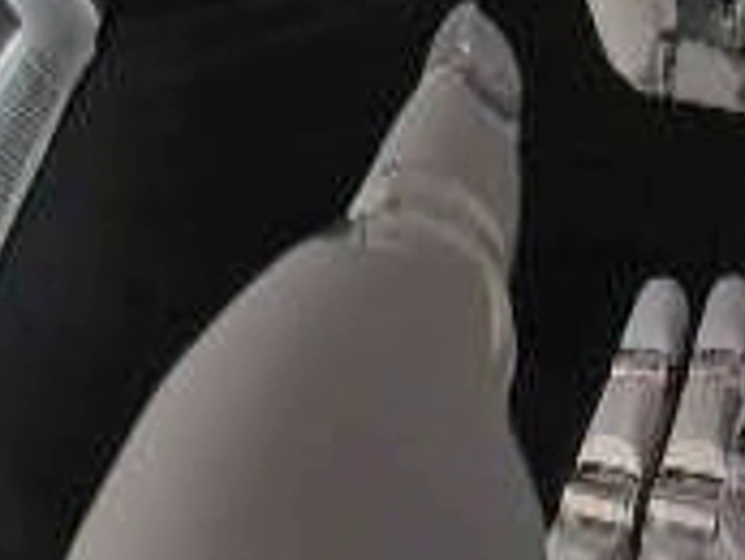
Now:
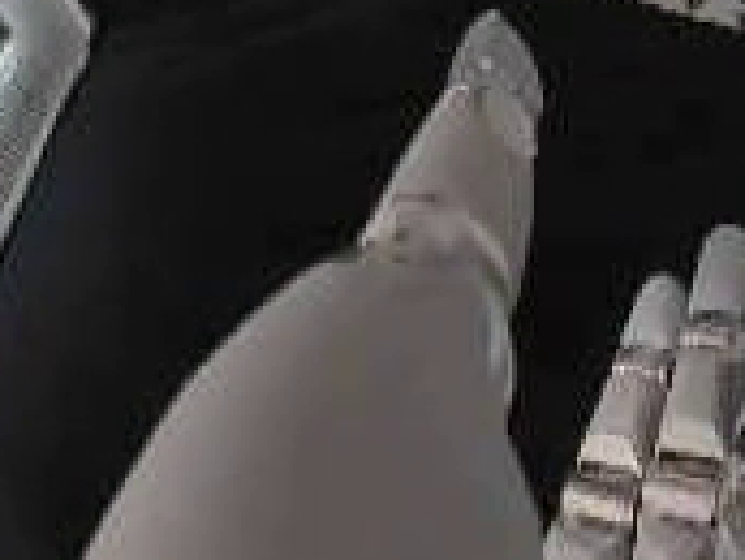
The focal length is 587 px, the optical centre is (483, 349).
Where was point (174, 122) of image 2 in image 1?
[180, 117]
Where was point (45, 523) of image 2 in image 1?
[48, 512]
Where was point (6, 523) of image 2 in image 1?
[9, 512]
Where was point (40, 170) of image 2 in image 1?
[45, 161]
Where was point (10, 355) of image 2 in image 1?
[14, 345]
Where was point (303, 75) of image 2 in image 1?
[310, 74]
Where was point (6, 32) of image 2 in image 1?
[15, 22]
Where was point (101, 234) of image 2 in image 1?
[106, 227]
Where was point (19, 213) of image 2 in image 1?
[23, 203]
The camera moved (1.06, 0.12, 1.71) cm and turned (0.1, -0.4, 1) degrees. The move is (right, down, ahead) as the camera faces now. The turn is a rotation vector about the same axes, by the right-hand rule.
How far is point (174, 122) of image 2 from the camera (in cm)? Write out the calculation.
Match in image 1: (180, 117)
Lens distortion: too large to triangulate
Estimated depth ≈ 116.6 cm
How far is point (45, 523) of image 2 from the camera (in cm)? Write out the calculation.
Match in image 1: (48, 512)
Lens distortion: too large to triangulate
Estimated depth ≈ 84.7 cm
